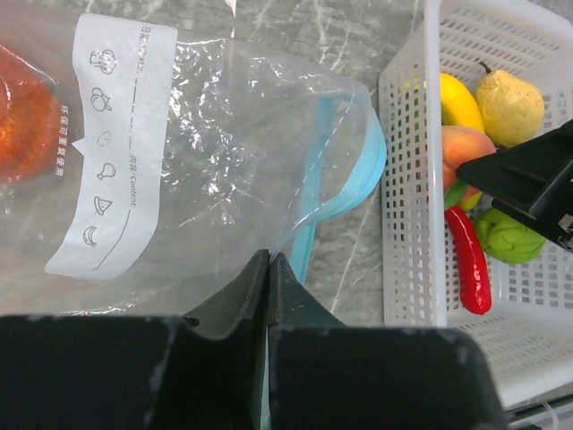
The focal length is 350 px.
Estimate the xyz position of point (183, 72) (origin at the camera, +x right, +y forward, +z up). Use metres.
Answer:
(-0.085, 0.292, 0.121)

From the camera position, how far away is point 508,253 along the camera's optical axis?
376mm

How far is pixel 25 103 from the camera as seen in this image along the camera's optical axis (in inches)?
9.30

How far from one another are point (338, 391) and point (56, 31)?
0.296 metres

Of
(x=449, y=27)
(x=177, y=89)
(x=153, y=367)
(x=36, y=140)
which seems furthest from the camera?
(x=449, y=27)

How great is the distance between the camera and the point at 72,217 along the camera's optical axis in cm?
25.2

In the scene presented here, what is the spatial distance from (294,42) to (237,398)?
0.332m

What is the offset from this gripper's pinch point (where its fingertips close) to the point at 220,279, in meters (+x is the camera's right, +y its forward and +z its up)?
(-0.048, 0.146, -0.034)

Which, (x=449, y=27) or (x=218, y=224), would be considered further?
(x=449, y=27)

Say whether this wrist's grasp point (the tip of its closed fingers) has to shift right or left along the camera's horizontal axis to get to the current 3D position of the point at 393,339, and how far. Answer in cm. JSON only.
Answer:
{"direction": "right", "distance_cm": 1.6}

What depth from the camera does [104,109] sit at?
0.249 m

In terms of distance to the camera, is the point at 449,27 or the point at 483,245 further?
the point at 483,245

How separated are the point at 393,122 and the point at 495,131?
0.142 meters

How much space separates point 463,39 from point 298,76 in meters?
0.169

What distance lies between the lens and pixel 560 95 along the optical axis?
395mm

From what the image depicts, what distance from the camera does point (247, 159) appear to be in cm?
31.6

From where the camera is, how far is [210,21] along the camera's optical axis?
294 millimetres

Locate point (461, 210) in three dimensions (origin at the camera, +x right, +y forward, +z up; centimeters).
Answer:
(19.6, 38.7, 0.8)

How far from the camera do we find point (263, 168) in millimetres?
321

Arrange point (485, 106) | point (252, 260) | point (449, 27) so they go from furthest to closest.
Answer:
point (485, 106), point (449, 27), point (252, 260)

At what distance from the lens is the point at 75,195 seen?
25.2 cm

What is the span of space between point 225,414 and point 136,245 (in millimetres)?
233

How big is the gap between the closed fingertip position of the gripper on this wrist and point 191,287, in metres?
0.161

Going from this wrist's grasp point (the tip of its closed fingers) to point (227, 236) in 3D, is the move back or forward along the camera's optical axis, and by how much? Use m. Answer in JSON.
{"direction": "forward", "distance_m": 0.151}

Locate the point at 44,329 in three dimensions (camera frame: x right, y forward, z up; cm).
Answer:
(-2.3, 3.3, -1.1)

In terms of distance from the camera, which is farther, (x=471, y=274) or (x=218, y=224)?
(x=471, y=274)

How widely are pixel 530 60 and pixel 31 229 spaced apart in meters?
0.505
